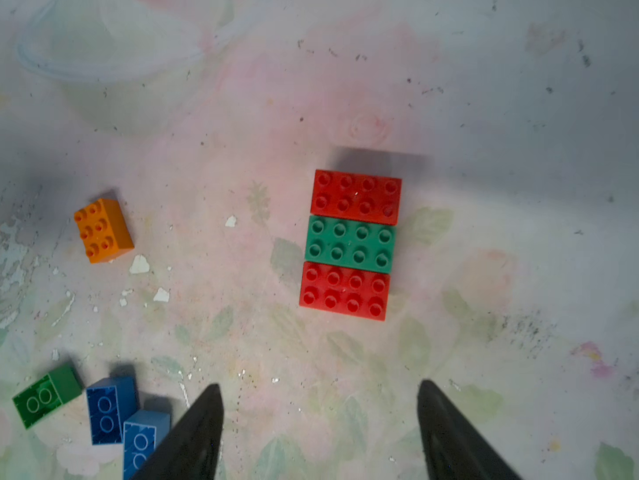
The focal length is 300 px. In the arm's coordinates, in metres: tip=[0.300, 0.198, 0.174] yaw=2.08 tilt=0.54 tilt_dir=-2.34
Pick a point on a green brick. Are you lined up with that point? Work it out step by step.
Green brick: at (344, 243)
Going straight down, the gripper lands at: (342, 308)
Gap right in the image ≈ 0.002 m
Gap up in the image ≈ 0.043 m
Image right, in the arm's axes = (cos(yaw), sin(yaw)) = (cos(2.08), sin(2.08)) = (-0.487, 0.873)
Image up, in the arm's axes = (-sin(yaw), cos(yaw)) = (-0.873, -0.487)
Move = gap right × image right + gap up × image up = 0.002 × (-0.487, 0.873) + 0.043 × (-0.873, -0.487) = (-0.039, -0.019) m
Target = tip + move = (0.300, 0.198) + (-0.039, -0.019) = (0.261, 0.179) m
Length of the move = √((-0.039)² + (-0.019)²) = 0.043 m
Lined up (within 0.02 m)? 0.043 ≥ 0.02, so no
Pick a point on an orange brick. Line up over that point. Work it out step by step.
Orange brick: at (103, 232)
Going straight down, the gripper lands at: (342, 308)
Gap right in the image ≈ -0.219 m
Gap up in the image ≈ 0.051 m
Image right, in the arm's axes = (cos(yaw), sin(yaw)) = (cos(2.08), sin(2.08)) = (-0.487, 0.873)
Image up, in the arm's axes = (-sin(yaw), cos(yaw)) = (-0.873, -0.487)
Move = gap right × image right + gap up × image up = -0.219 × (-0.487, 0.873) + 0.051 × (-0.873, -0.487) = (0.062, -0.216) m
Target = tip + move = (0.300, 0.198) + (0.062, -0.216) = (0.362, -0.018) m
Length of the move = √(0.062² + (-0.216)²) = 0.225 m
Lined up already (within 0.02 m)? 0.225 ≥ 0.02, so no
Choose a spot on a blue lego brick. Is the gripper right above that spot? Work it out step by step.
Blue lego brick: at (112, 399)
Going straight down, the gripper lands at: (342, 308)
Gap right in the image ≈ -0.207 m
Gap up in the image ≈ -0.088 m
Image right, in the arm's axes = (cos(yaw), sin(yaw)) = (cos(2.08), sin(2.08)) = (-0.487, 0.873)
Image up, in the arm's axes = (-sin(yaw), cos(yaw)) = (-0.873, -0.487)
Move = gap right × image right + gap up × image up = -0.207 × (-0.487, 0.873) + (-0.088) × (-0.873, -0.487) = (0.178, -0.138) m
Target = tip + move = (0.300, 0.198) + (0.178, -0.138) = (0.478, 0.060) m
Length of the move = √(0.178² + (-0.138)²) = 0.225 m
Lined up (within 0.02 m)? 0.225 ≥ 0.02, so no
